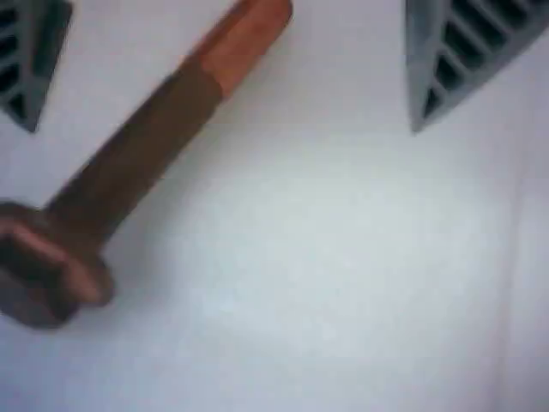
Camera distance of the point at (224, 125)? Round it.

Approx. 13 centimeters

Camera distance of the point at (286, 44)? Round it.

Approx. 12 centimeters

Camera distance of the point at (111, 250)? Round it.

Approx. 16 centimeters

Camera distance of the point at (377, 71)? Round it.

Approx. 12 centimeters

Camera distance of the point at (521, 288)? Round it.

Approx. 15 centimeters

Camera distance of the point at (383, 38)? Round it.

Approx. 12 centimeters

